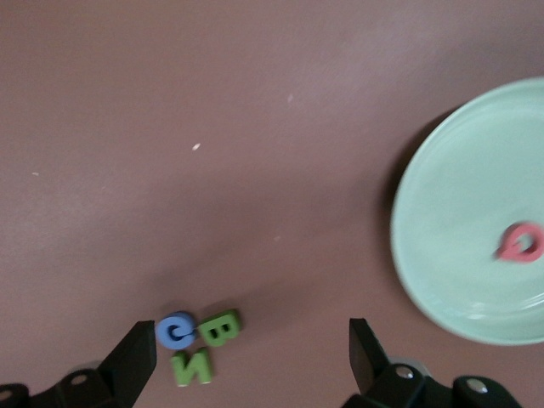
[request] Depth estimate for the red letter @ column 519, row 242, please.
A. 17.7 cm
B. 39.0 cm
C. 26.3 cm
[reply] C. 26.3 cm
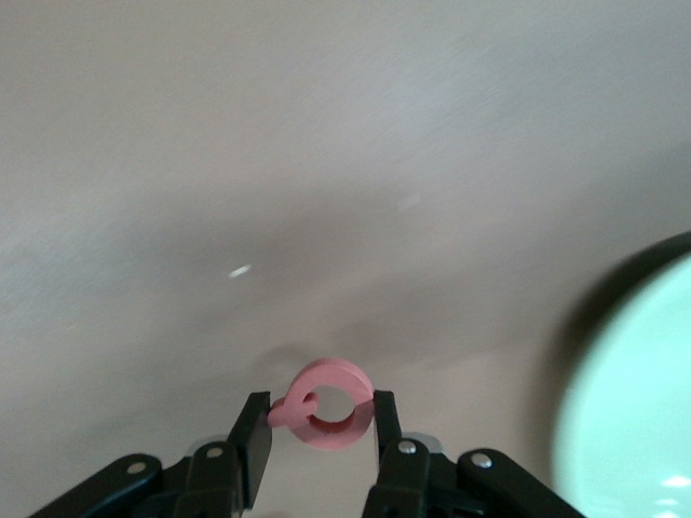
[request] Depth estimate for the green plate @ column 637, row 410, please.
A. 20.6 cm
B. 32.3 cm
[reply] A. 20.6 cm
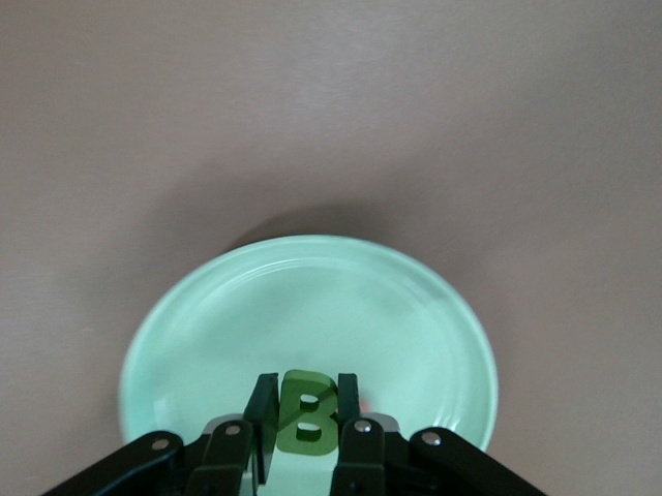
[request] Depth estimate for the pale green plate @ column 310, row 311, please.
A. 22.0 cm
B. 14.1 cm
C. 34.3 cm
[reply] A. 22.0 cm
